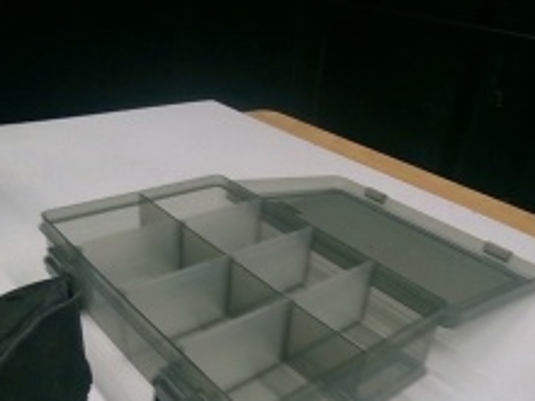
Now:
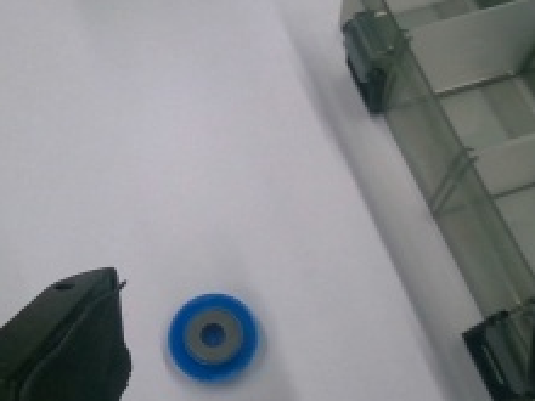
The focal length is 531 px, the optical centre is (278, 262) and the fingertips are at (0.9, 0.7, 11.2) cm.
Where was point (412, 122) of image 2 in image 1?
[111, 316]
